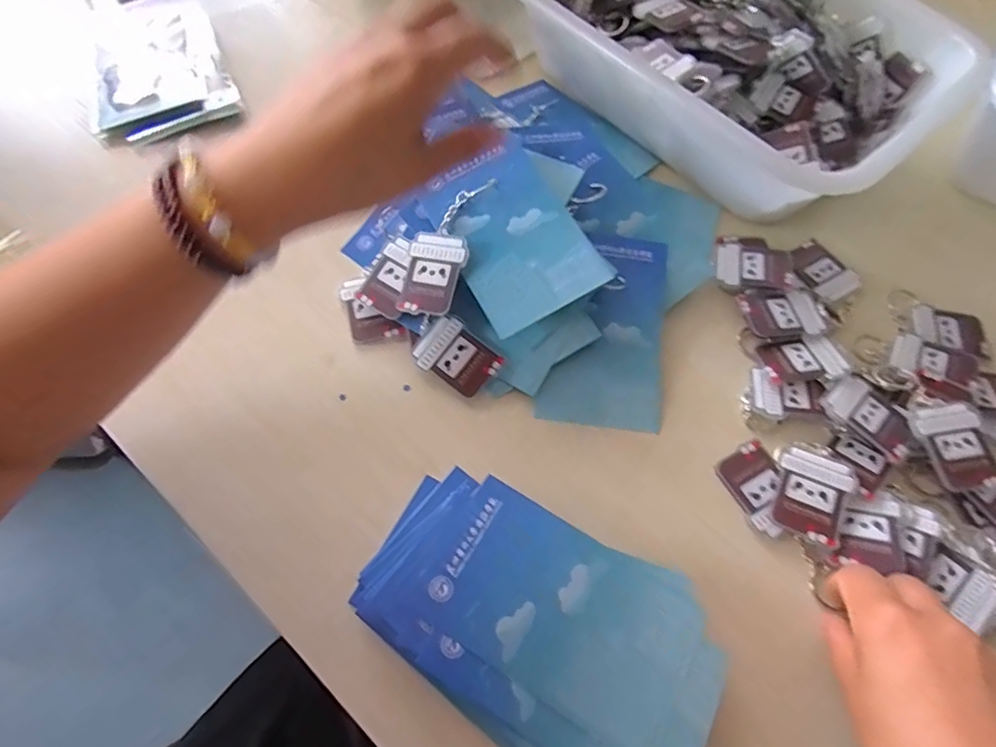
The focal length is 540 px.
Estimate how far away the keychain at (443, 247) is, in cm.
34.6
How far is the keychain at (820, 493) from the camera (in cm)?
31.3
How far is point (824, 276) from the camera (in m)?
0.393
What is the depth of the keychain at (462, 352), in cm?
34.3
